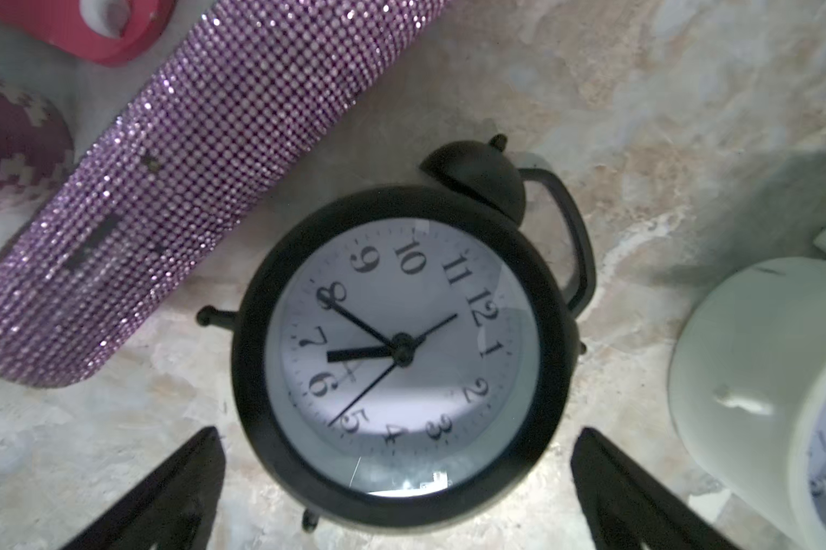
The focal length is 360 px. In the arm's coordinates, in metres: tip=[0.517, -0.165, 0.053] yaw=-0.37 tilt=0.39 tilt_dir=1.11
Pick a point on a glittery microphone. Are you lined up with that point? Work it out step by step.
Glittery microphone: at (233, 126)
Where the gripper would land: (397, 429)
Offset right in the picture: about -0.041 m
Offset up in the picture: about 0.076 m
Picture right, in the arm's axes = (cos(yaw), sin(yaw)) = (cos(-0.37), sin(-0.37)) = (0.932, -0.362)
Picture up, in the arm's axes = (-sin(yaw), cos(yaw)) = (0.362, 0.932)
Move = offset right * picture right + offset up * picture up = -0.041 * (0.932, -0.362) + 0.076 * (0.362, 0.932) = (-0.011, 0.086) m
Goal = tip + move = (0.517, -0.165) + (-0.011, 0.086) = (0.506, -0.079) m
Length of the move = sqrt((-0.011)^2 + 0.086^2) = 0.087 m
Lined up (within 0.02 m)? 0.087 >= 0.02, so no
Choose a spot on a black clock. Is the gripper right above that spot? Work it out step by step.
Black clock: at (402, 345)
Where the gripper would land: (397, 429)
Offset right in the picture: about 0.002 m
Offset up in the picture: about 0.022 m
Picture right, in the arm's axes = (cos(yaw), sin(yaw)) = (cos(-0.37), sin(-0.37)) = (0.932, -0.362)
Picture up, in the arm's axes = (-sin(yaw), cos(yaw)) = (0.362, 0.932)
Move = offset right * picture right + offset up * picture up = 0.002 * (0.932, -0.362) + 0.022 * (0.362, 0.932) = (0.010, 0.020) m
Goal = tip + move = (0.517, -0.165) + (0.010, 0.020) = (0.527, -0.145) m
Length of the move = sqrt(0.010^2 + 0.020^2) = 0.022 m
Lined up (within 0.02 m)? 0.022 >= 0.02, so no
